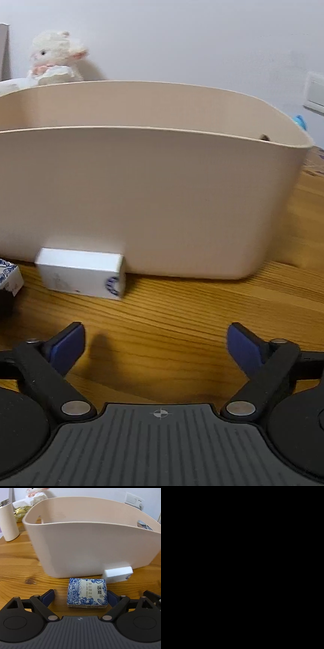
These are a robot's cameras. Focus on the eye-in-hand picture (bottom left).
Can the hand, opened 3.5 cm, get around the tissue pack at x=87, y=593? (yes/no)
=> no
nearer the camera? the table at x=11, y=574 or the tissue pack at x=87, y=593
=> tissue pack
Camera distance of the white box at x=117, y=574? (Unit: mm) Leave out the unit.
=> 155
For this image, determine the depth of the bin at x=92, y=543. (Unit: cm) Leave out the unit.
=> 10.4
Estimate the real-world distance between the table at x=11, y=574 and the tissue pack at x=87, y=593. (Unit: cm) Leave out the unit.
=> 17.6
